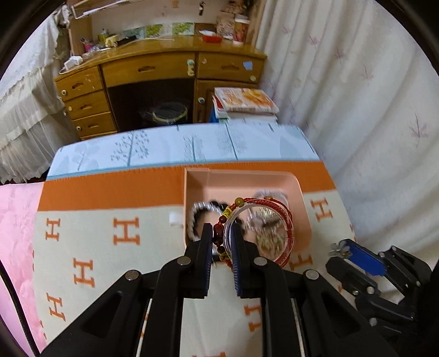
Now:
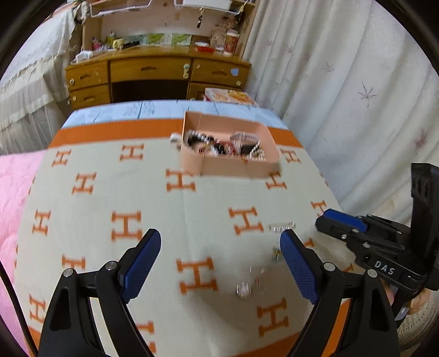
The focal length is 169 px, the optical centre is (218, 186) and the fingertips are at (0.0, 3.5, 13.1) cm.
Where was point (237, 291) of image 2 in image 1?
out of view
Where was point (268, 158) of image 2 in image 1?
[297, 230]
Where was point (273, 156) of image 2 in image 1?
[303, 225]
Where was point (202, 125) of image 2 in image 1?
[211, 181]
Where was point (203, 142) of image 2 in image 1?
[214, 212]
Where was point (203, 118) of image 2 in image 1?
[213, 175]
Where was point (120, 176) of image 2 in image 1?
[118, 268]
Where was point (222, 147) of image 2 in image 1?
[239, 219]
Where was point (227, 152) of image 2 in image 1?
[246, 228]
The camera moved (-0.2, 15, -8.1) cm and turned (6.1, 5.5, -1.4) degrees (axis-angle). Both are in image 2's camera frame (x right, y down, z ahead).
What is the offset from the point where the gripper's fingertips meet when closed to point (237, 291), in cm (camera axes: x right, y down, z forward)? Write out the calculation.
Match in image 1: out of view, so can't triangulate
Estimated depth ≈ 18.1 cm
Right of the camera ≈ 2.4 cm
Down from the camera ≈ 13.1 cm
From the fingertips = (right, down, depth) - fingertips = (2.4, 13.1, 18.1) - (0.0, 3.5, 13.1) = (2.4, 9.6, 5.0) cm
Is that point where the fingertips would close? no
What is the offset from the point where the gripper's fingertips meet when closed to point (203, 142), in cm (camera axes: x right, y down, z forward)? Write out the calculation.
Match in image 1: (214, 212)
Lens distortion: small
Corrected for the turn = (214, 212) rotated by (-6.1, -5.5, 1.4) degrees = (197, 231)
Parallax in y = 231 - 142 = 89 px
Pixels from centre = 231 - 186 = 45 px
Depth = (focal length × move down - pixels from centre × move ahead) / parallax = (169 × 15 - 45 × (-8.1)) / 89 = (2535 - (-364.5)) / 89 = 2899.5 / 89 = 32.6 cm
Right of the camera ≈ -3.0 cm
Down from the camera ≈ -8.7 cm
From the fingertips = (right, down, depth) - fingertips = (-3.0, -8.7, 32.6) - (0.0, 3.5, 13.1) = (-3.0, -12.2, 19.5) cm
Is that point where the fingertips would close? no
